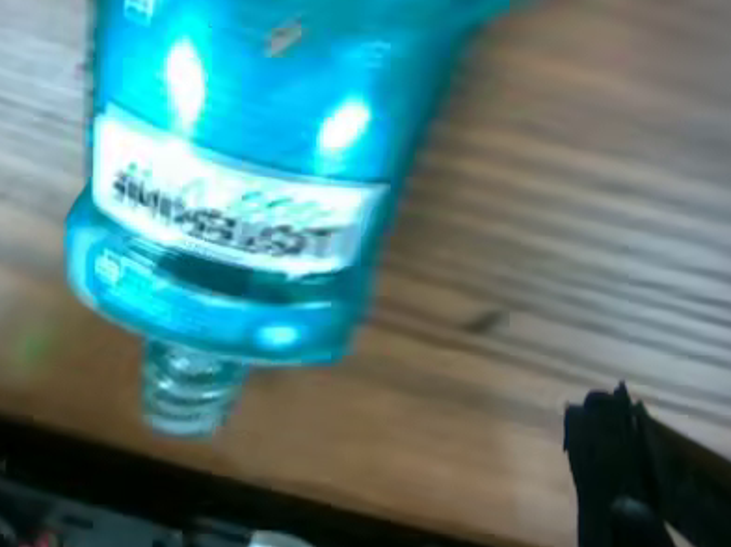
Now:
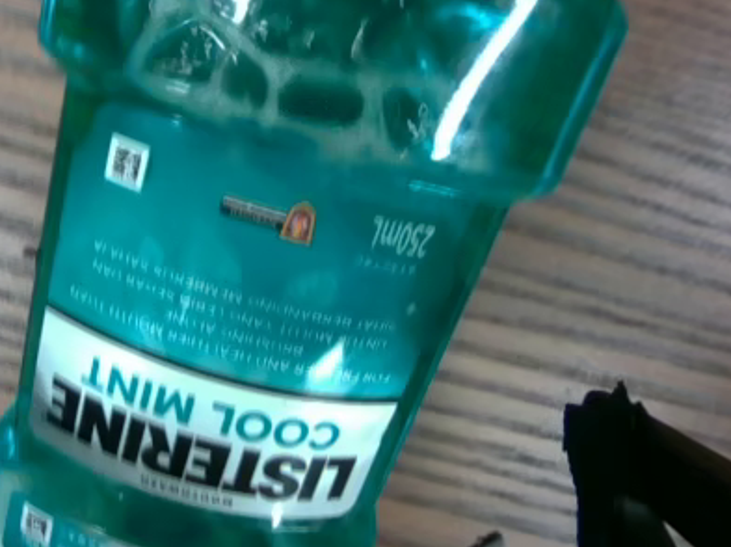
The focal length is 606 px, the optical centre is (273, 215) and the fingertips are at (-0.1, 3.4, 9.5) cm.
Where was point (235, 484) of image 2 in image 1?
[246, 243]
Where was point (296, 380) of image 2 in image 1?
[295, 163]
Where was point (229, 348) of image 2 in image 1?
[237, 139]
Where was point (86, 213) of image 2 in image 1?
[119, 36]
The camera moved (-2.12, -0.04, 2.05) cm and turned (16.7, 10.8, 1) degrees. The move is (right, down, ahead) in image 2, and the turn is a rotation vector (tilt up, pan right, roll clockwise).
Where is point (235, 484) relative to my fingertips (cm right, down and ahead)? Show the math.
Same point in image 1: (246, 243)
Lens distortion: small
Without the rotation = (246, 243) rotated by (-16.7, -10.8, -1) degrees = (125, 433)
Disparity in x = 125 - 235 = -110 px
Pixels from centre = 125 - 273 = -148 px
Depth = (focal length * move right - pixels from centre * move ahead) / disparity = (606 * (-2.12) - (-148) * 2.05) / (-110) = (-1284.72 - (-303.4)) / (-110) = -981.32 / (-110) = 8.9 cm
Right of the camera = (x - centre x) * depth / focal length = (235 - 273) * 8.9 / 606 = -0.6 cm
Down from the camera = (y - centre y) * depth / focal length = (484 - 215) * 8.9 / 606 = 4.0 cm
Offset = (right, down, depth) - fingertips = (-0.6, 4.0, 8.9) - (-0.1, 3.4, 9.5) = (-0.5, 0.6, -0.6) cm
Between the fingers? yes
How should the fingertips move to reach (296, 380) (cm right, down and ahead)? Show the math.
Same point in image 1: (295, 163)
Lens distortion: small
Without the rotation = (295, 163) rotated by (-16.7, -10.8, -1) degrees = (179, 343)
Disparity in x = 179 - 296 = -117 px
Pixels from centre = 179 - 273 = -94 px
Depth = (focal length * move right - pixels from centre * move ahead) / disparity = (606 * (-2.12) - (-94) * 2.05) / (-117) = (-1284.72 - (-192.7)) / (-117) = -1092.02 / (-117) = 9.3 cm
Right of the camera = (x - centre x) * depth / focal length = (296 - 273) * 9.3 / 606 = 0.4 cm
Down from the camera = (y - centre y) * depth / focal length = (380 - 215) * 9.3 / 606 = 2.5 cm
Offset = (right, down, depth) - fingertips = (0.4, 2.5, 9.3) - (-0.1, 3.4, 9.5) = (0.5, -0.9, -0.2) cm
Between the fingers? yes
